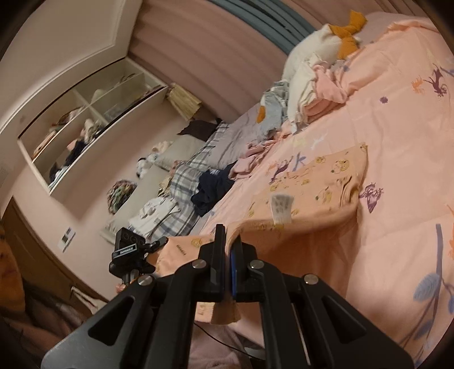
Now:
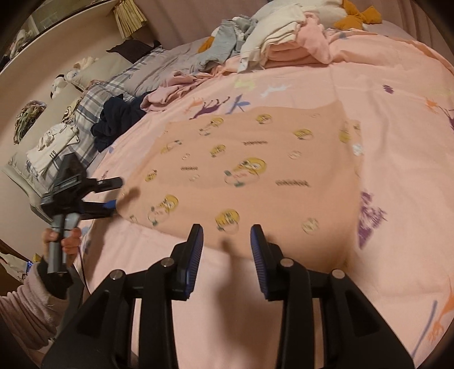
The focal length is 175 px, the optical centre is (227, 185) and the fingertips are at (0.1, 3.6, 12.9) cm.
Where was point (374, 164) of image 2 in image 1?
[375, 165]
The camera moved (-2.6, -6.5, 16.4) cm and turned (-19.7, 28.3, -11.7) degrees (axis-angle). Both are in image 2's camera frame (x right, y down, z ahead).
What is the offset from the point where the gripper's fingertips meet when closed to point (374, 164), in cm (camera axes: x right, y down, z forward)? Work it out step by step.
Match in image 1: (375, 165)
Lens distortion: too large to triangulate
Depth by eye ≈ 14.8 cm
Right of the camera ≈ 16.9 cm
Down from the camera ≈ -2.5 cm
From the fingertips = (right, down, depth) - fingertips = (16.9, -2.5, 14.8) - (0.1, 3.6, 12.9) = (16.8, -6.1, 1.9) cm
Between the fingers? no
